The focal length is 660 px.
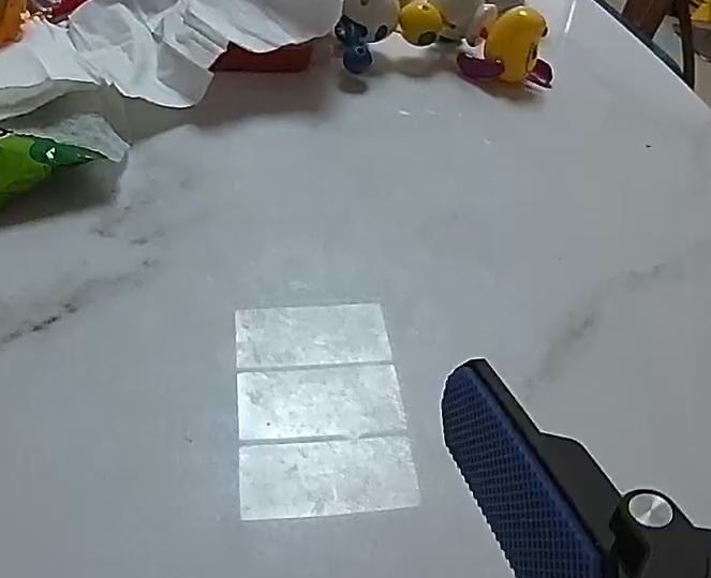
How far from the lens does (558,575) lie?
80 mm

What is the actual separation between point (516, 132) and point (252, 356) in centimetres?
18.8

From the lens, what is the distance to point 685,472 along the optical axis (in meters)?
0.198

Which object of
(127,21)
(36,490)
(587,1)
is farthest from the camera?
(587,1)

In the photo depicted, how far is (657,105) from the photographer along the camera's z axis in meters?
0.365

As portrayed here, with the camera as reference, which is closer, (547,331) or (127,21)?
(547,331)

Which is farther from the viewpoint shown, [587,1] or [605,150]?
[587,1]

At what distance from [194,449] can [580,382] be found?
0.426 ft

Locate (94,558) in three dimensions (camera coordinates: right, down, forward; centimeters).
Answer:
(-6.4, 7.4, 15.6)

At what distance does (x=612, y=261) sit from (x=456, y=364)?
0.093 metres

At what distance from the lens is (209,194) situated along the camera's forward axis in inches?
10.27

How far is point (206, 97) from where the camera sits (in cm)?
31.1

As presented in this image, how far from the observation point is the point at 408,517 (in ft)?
0.590

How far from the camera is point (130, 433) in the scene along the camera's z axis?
184mm

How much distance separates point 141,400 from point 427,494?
9.0cm

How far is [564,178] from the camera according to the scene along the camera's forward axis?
0.300 m

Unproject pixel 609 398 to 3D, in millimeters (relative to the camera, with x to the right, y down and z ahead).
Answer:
(90, 39, 216)

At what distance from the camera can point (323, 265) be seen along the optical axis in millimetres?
243

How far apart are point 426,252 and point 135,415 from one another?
12.4 cm

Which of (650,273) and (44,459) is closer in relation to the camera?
(44,459)

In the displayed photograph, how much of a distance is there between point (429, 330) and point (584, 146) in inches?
6.15

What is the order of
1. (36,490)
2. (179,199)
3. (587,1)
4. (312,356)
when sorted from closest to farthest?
(36,490), (312,356), (179,199), (587,1)

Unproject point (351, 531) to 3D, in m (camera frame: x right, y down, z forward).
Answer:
(0.002, 0.067, 0.175)
